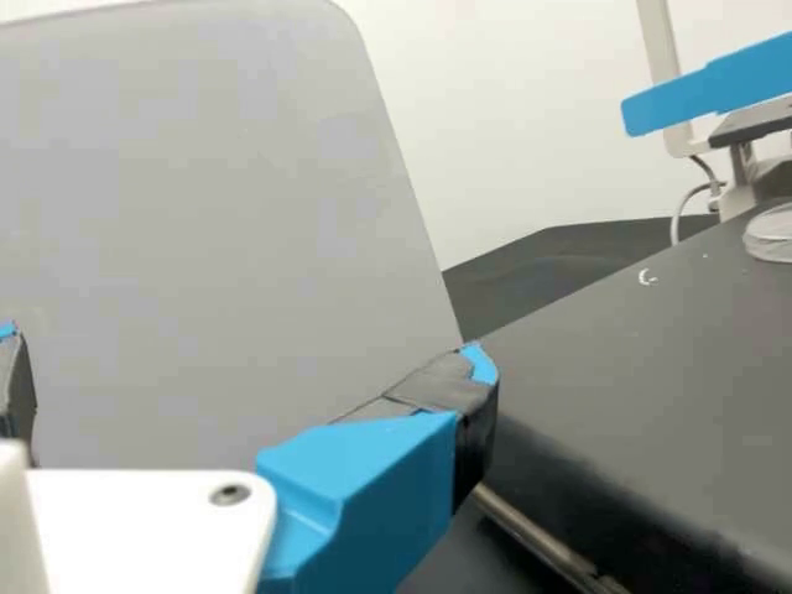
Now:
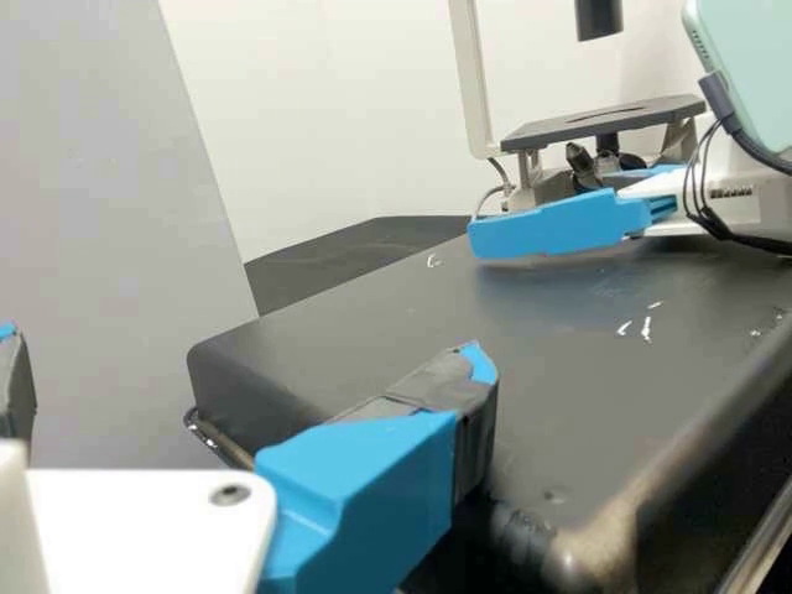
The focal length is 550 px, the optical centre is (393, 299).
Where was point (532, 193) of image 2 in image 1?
[750, 190]
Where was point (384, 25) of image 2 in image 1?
[553, 33]
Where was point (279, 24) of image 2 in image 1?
[446, 52]
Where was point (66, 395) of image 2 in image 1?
[311, 418]
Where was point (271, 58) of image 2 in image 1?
[440, 86]
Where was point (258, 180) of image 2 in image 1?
[432, 204]
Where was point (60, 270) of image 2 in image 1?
[302, 310]
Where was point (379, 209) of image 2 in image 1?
[554, 220]
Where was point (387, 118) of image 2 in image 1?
[560, 125]
